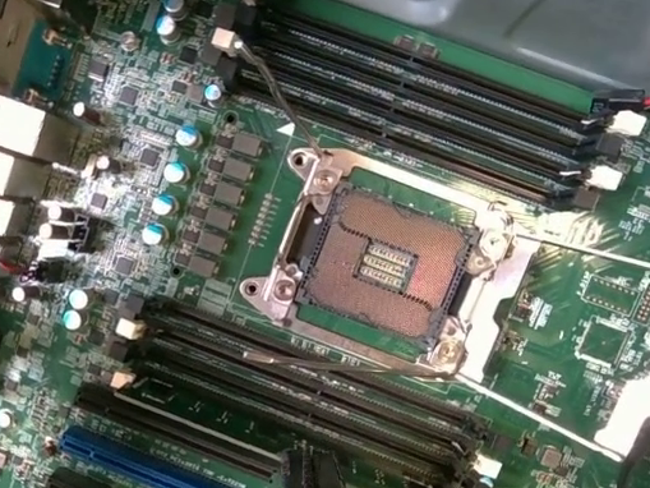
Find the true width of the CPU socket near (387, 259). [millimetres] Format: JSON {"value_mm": 86}
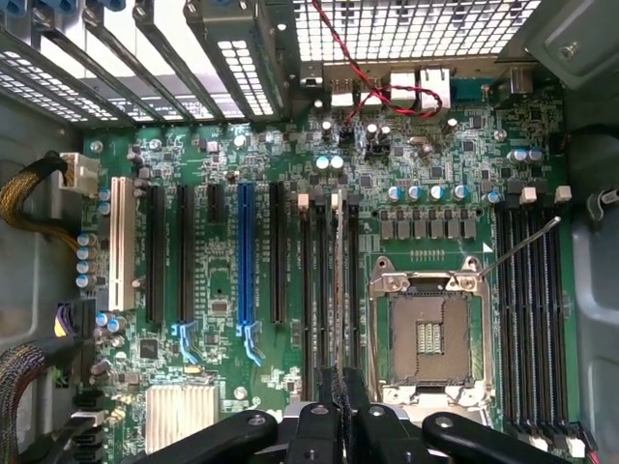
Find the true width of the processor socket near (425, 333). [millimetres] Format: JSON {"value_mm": 78}
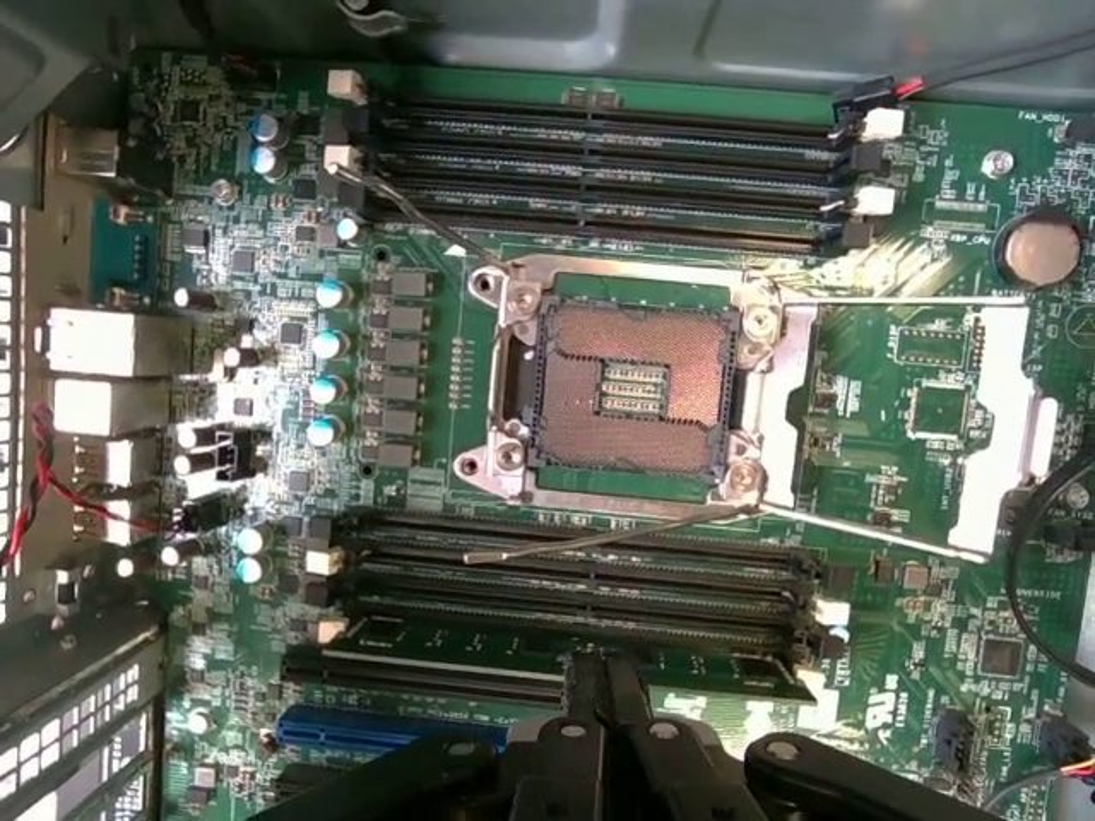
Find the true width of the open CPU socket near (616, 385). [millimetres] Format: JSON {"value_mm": 86}
